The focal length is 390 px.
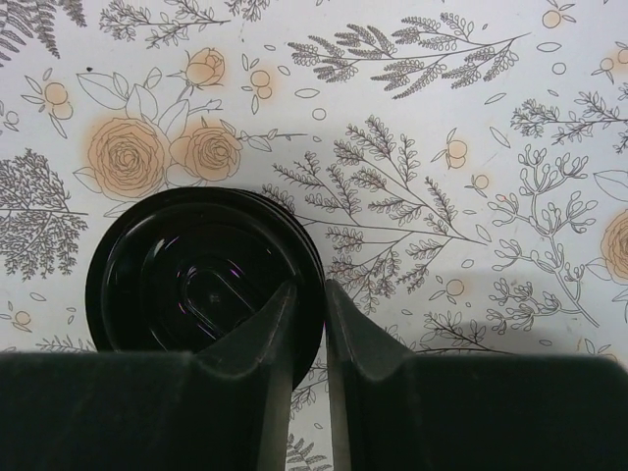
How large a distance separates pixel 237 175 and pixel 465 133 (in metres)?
0.113

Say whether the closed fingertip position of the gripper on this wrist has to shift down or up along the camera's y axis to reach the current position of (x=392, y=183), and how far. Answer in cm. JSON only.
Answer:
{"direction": "up", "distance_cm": 4.7}

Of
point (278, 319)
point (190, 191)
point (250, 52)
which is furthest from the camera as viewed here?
point (250, 52)

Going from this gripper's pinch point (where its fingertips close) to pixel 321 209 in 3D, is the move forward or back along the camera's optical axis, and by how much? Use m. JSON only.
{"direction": "forward", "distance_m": 0.042}

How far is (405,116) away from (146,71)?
0.125 metres

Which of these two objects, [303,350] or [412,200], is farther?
[412,200]

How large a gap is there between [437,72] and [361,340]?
14.7 cm

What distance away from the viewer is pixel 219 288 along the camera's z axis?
15.8cm

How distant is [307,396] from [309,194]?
0.107m

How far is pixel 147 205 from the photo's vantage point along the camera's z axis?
142mm

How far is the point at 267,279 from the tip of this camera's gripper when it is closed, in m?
0.019

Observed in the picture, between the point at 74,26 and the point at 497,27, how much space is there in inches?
7.81

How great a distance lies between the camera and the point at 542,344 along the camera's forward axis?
7.99 inches

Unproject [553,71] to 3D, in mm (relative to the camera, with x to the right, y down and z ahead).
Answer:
(115, -81, 183)

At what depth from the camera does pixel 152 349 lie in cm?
15.5

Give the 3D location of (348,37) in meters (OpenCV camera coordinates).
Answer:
(0.016, -0.095, 0.179)

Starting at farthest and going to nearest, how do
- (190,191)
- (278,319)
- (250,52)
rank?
(250,52), (190,191), (278,319)

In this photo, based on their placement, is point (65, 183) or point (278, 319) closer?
point (278, 319)

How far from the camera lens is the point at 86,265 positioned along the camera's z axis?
193 mm

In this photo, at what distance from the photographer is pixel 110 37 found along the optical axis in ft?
0.584

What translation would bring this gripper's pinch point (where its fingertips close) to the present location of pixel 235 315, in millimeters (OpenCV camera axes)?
(-31, 12, 10)

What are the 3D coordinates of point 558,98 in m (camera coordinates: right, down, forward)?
(0.118, -0.068, 0.185)

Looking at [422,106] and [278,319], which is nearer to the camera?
[278,319]

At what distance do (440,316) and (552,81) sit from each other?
127 millimetres

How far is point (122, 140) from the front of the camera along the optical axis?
0.185 metres

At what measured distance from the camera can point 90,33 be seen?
17.8 cm

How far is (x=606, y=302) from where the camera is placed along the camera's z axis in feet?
0.656
